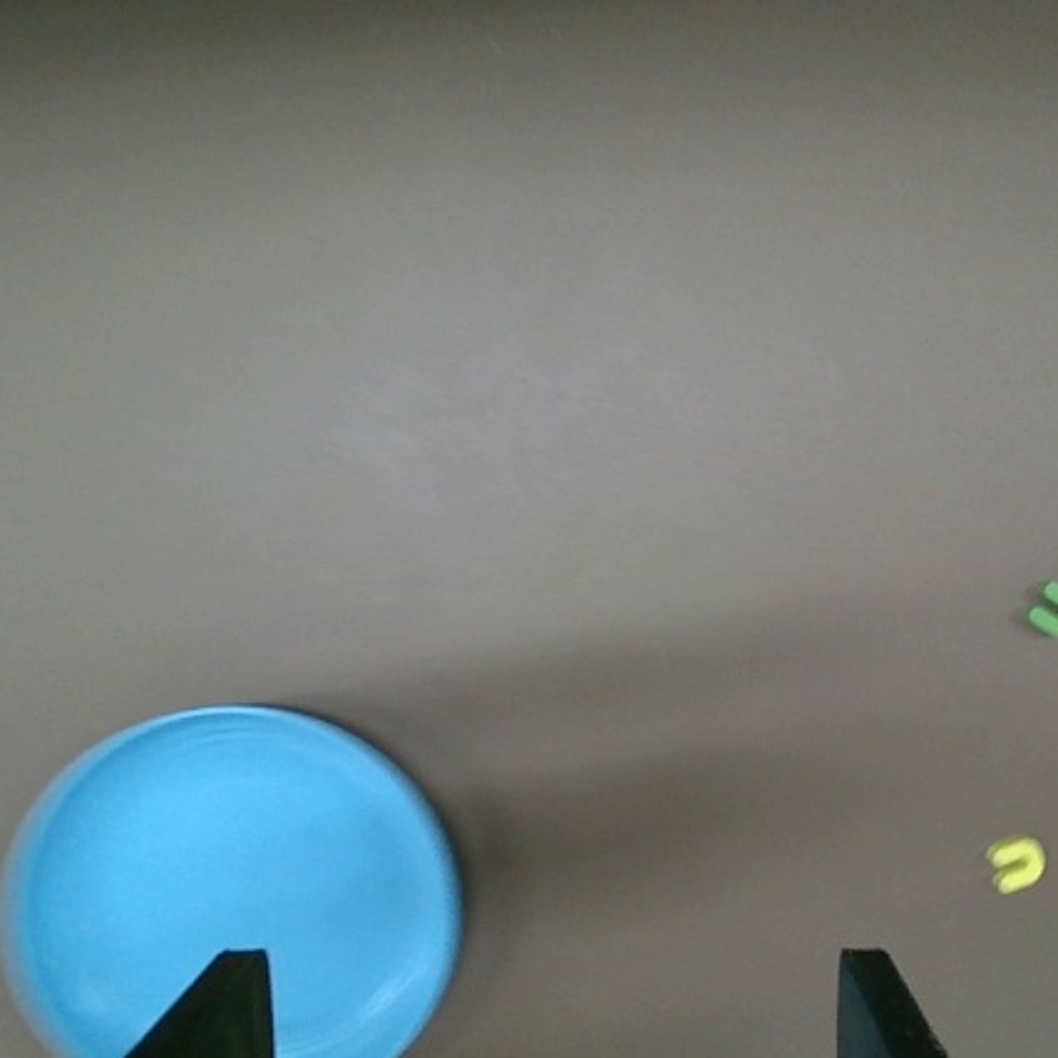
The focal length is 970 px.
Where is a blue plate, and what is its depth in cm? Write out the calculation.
Location: (217, 830)
Edge pixels: (17, 839), (453, 967)
Span in the image = sqrt((453 - 17)^2 + (967 - 839)^2) = 454 px
Physical span: about 20.3 cm
Depth = focal length * physical span / span in the image = 970 * 20.3 / 454 = 43.4 cm
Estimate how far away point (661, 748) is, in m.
0.473
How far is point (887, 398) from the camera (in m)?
0.467
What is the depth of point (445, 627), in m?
0.460
